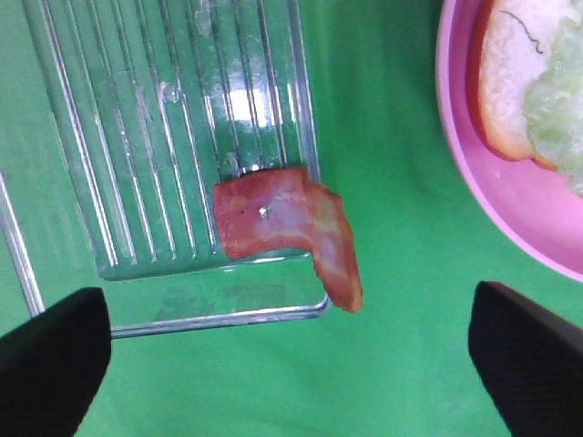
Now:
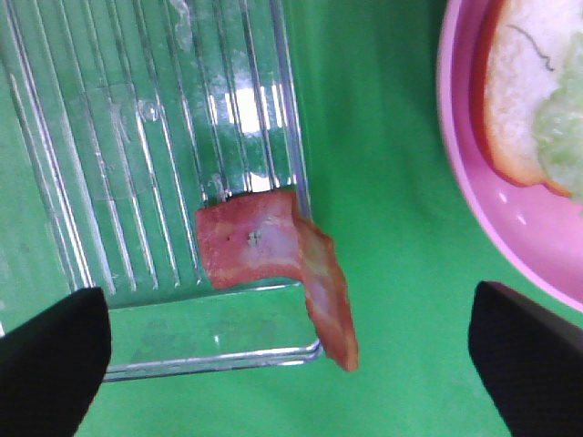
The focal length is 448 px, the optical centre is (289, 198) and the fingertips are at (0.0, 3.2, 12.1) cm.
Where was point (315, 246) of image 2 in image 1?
[325, 205]
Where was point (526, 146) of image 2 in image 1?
[516, 123]
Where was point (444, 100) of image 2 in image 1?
[443, 80]
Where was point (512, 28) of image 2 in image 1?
[505, 14]
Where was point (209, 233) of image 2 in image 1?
[225, 207]
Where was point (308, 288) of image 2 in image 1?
[317, 249]
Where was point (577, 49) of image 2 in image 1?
[565, 33]
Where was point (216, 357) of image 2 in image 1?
[232, 314]
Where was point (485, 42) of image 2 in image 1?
[480, 27]
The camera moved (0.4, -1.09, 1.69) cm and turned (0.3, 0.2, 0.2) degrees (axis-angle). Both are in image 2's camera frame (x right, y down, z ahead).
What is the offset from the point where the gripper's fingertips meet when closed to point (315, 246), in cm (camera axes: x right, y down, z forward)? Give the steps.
Match in image 1: (325, 205)
Lens distortion: small
With the camera's turn undone = (325, 205) rotated by (-0.3, -0.2, -0.2) degrees = (323, 207)
Disparity in y = 207 − 246 = -39 px
Pixels from centre = 207 − 198 = 9 px
Depth = (focal length × move down − pixels from centre × move ahead) / disparity = (448 × (-1.09) − 9 × 1.69) / (-39) = (-488.32 − 15.21) / (-39) = -503.53 / (-39) = 12.9 cm
Right of the camera = (x − centre x) × depth / focal length = (315 − 289) × 12.9 / 448 = 0.7 cm
Down from the camera = (y − centre y) × depth / focal length = (246 − 198) × 12.9 / 448 = 1.4 cm
From the fingertips = (right, down, depth) − fingertips = (0.7, 1.4, 12.9) − (0.0, 3.2, 12.1) = (0.7, -1.8, 0.8) cm
Between the fingers? maybe
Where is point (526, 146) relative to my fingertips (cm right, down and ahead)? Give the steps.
Match in image 1: (516, 123)
Lens distortion: small
With the camera's turn undone = (516, 123) rotated by (-0.3, -0.2, -0.2) degrees = (514, 125)
Disparity in y = 125 − 146 = -21 px
Pixels from centre = 125 − 198 = -73 px
Depth = (focal length × move down − pixels from centre × move ahead) / disparity = (448 × (-1.09) − (-73) × 1.69) / (-21) = (-488.32 − (-123.37)) / (-21) = -364.95 / (-21) = 17.4 cm
Right of the camera = (x − centre x) × depth / focal length = (526 − 289) × 17.4 / 448 = 9.2 cm
Down from the camera = (y − centre y) × depth / focal length = (146 − 198) × 17.4 / 448 = -2.0 cm
From the fingertips = (right, down, depth) − fingertips = (9.2, -2.0, 17.4) − (0.0, 3.2, 12.1) = (9.2, -5.2, 5.3) cm
Between the fingers? no
